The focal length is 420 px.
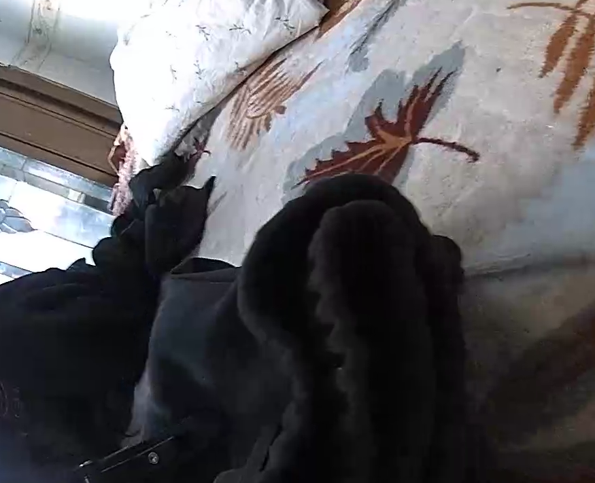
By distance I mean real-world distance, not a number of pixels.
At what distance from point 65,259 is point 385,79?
3.500ft

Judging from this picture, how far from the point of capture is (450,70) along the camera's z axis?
20.3 centimetres

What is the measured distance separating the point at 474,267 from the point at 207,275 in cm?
12.9

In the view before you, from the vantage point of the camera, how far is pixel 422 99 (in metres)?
0.212

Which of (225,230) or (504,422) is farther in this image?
(225,230)

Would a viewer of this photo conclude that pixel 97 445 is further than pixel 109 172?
No

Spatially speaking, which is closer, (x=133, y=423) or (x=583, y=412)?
(x=583, y=412)

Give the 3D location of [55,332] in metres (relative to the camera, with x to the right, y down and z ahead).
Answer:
(-0.254, 0.079, 0.373)

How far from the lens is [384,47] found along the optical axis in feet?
0.897

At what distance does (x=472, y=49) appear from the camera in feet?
0.643

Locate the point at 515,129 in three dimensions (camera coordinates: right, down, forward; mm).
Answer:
(87, -51, 153)

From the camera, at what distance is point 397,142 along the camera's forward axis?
0.214m

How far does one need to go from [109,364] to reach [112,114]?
995 mm

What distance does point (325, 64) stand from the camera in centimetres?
34.5

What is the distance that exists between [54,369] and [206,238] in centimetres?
21.1

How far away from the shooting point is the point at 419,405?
0.079 metres

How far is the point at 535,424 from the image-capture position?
0.099m
